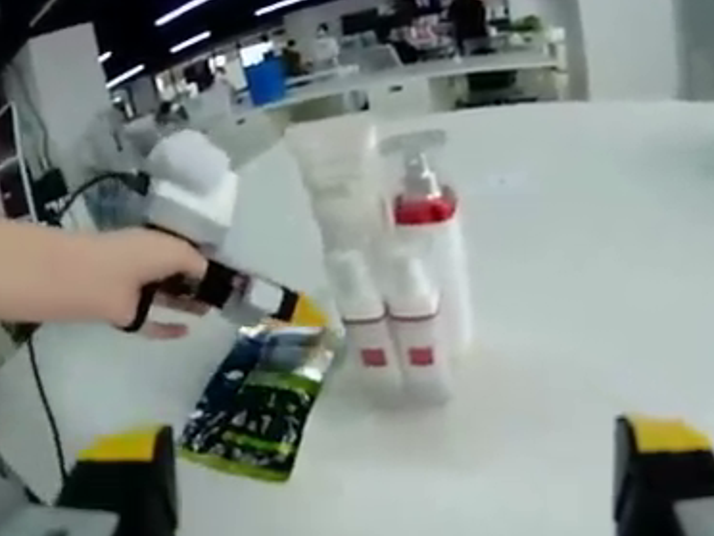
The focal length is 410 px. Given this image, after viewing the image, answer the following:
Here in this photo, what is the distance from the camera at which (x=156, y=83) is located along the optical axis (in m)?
4.942

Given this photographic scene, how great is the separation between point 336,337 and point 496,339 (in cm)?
13.9

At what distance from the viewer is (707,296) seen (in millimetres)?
251

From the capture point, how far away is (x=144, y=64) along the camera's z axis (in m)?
4.661

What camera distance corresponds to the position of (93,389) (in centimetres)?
36.7

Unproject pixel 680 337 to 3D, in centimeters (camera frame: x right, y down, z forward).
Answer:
(24.6, 5.8, 23.2)

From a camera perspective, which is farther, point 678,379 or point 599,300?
point 599,300

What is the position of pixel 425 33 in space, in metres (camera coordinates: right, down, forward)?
(0.763, -2.780, 4.138)

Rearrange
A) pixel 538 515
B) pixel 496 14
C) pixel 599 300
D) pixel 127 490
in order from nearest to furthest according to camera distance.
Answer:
pixel 127 490 < pixel 538 515 < pixel 599 300 < pixel 496 14

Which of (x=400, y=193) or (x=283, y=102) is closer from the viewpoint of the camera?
(x=400, y=193)

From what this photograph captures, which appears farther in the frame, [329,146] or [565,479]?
[329,146]

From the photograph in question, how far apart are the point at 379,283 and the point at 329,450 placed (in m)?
0.124

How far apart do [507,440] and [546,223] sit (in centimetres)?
29.0

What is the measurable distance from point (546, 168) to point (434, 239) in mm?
439

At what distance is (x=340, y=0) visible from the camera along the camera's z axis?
180.34 inches

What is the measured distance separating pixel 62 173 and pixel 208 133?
2114mm

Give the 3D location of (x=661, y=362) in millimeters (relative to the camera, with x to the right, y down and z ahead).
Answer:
(217, 72, 223)

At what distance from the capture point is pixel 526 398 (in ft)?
0.801

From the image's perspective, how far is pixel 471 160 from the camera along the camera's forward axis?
2.215ft

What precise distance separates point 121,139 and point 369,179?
4.033 m

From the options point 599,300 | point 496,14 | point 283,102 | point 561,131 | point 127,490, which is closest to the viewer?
point 127,490

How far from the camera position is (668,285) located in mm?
282

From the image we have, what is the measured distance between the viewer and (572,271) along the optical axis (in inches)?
13.45
